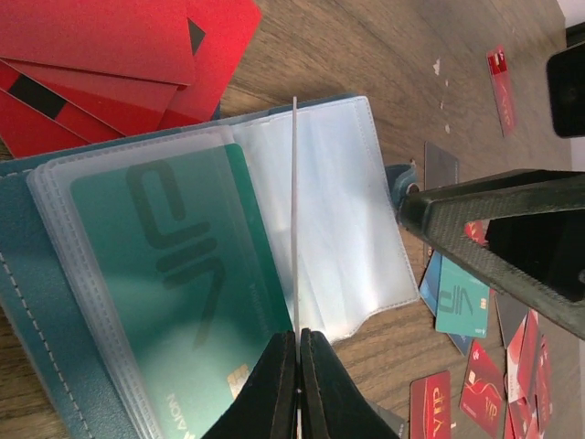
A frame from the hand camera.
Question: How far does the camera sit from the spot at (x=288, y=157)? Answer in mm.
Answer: 132

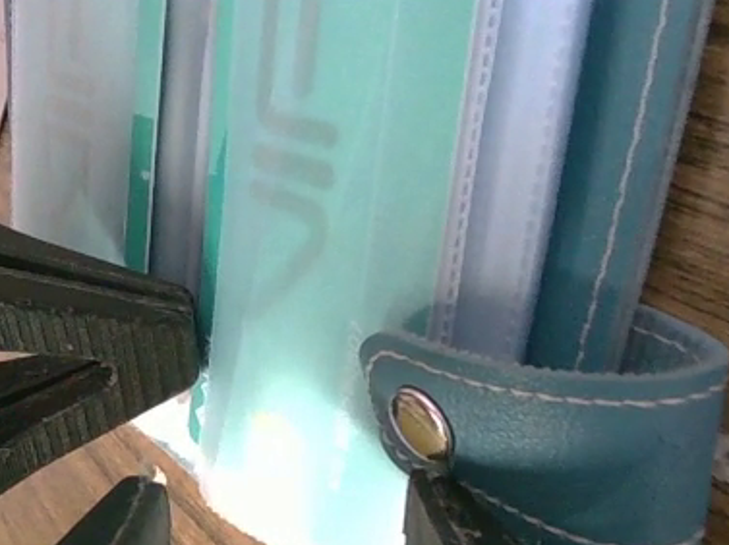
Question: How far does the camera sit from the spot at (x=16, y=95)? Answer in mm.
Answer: 161

